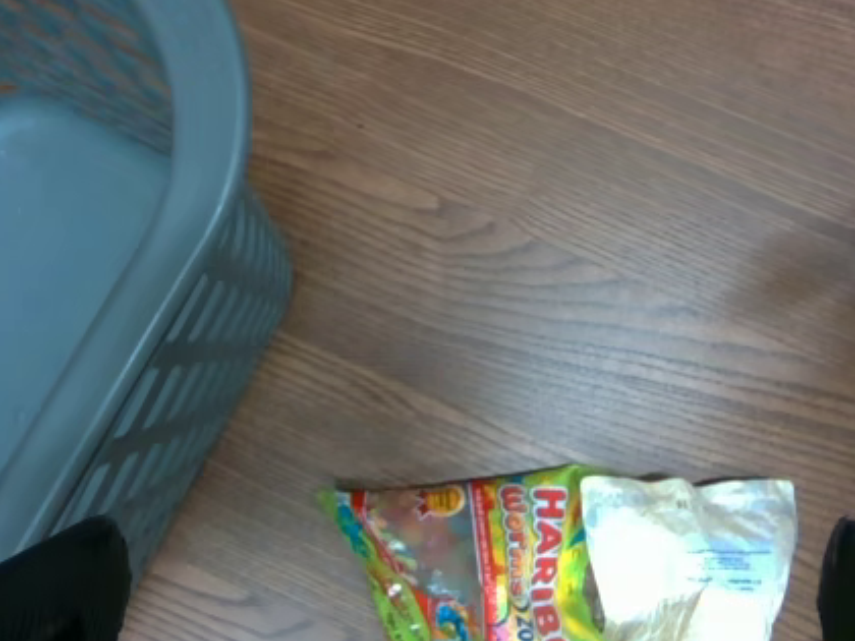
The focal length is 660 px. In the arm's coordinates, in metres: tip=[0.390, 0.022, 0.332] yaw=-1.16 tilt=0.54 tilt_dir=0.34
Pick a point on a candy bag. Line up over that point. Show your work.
Candy bag: pixel (471, 546)
Going straight down, the gripper lands at: (441, 417)
Offset right in the image ≈ 0.018 m
Offset up in the image ≈ -0.073 m
Image right, in the arm's axes = (cos(yaw), sin(yaw)) = (cos(-1.16), sin(-1.16)) = (0.399, -0.917)
Image up, in the arm's axes = (-sin(yaw), cos(yaw)) = (0.917, 0.399)
Move = offset right × image right + offset up × image up = 0.018 × (0.399, -0.917) + (-0.073) × (0.917, 0.399) = (-0.060, -0.046) m
Goal = tip + move = (0.390, 0.022) + (-0.060, -0.046) = (0.330, -0.024) m
Length of the move = √((-0.060)² + (-0.046)²) = 0.076 m
Already lined up (within 0.02 m)? 0.076 ≥ 0.02, so no
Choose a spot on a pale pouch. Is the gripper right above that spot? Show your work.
Pale pouch: pixel (689, 544)
Going straight down, the gripper lands at: (441, 417)
Offset right in the image ≈ 0.144 m
Offset up in the image ≈ -0.068 m
Image right, in the arm's axes = (cos(yaw), sin(yaw)) = (cos(-1.16), sin(-1.16)) = (0.399, -0.917)
Image up, in the arm's axes = (-sin(yaw), cos(yaw)) = (0.917, 0.399)
Move = offset right × image right + offset up × image up = 0.144 × (0.399, -0.917) + (-0.068) × (0.917, 0.399) = (-0.005, -0.159) m
Goal = tip + move = (0.390, 0.022) + (-0.005, -0.159) = (0.385, -0.137) m
Length of the move = √((-0.005)² + (-0.159)²) = 0.159 m
Lined up (within 0.02 m)? 0.159 ≥ 0.02, so no
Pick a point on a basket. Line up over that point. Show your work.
Basket: pixel (53, 273)
Going straight down, the gripper lands at: (441, 417)
Offset right in the image ≈ -0.253 m
Offset up in the image ≈ 0.090 m
Image right, in the arm's axes = (cos(yaw), sin(yaw)) = (cos(-1.16), sin(-1.16)) = (0.399, -0.917)
Image up, in the arm's axes = (-sin(yaw), cos(yaw)) = (0.917, 0.399)
Move = offset right × image right + offset up × image up = -0.253 × (0.399, -0.917) + 0.090 × (0.917, 0.399) = (-0.018, 0.268) m
Goal = tip + move = (0.390, 0.022) + (-0.018, 0.268) = (0.372, 0.290) m
Length of the move = √((-0.018)² + 0.268²) = 0.269 m
Already lined up (within 0.02 m)? 0.269 ≥ 0.02, so no
